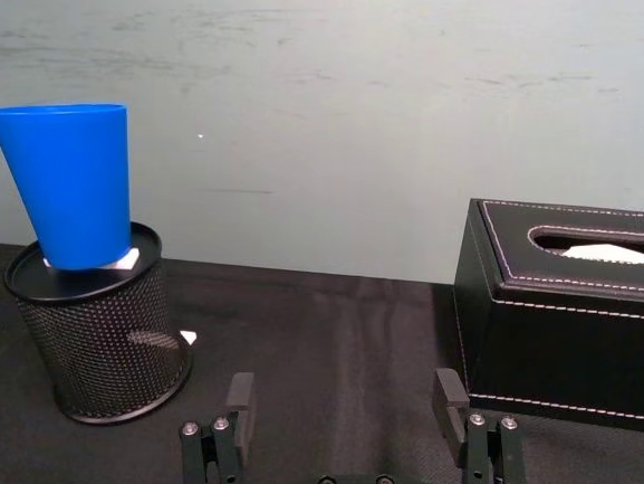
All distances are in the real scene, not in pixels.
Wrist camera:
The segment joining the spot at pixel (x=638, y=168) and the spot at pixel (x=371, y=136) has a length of 38 centimetres.
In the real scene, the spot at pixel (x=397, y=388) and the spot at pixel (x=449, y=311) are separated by 10 centimetres, point to point.
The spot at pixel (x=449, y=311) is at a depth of 37 centimetres.
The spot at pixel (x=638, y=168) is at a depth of 63 centimetres.
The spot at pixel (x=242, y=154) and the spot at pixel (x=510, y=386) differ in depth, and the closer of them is the spot at pixel (x=510, y=386).
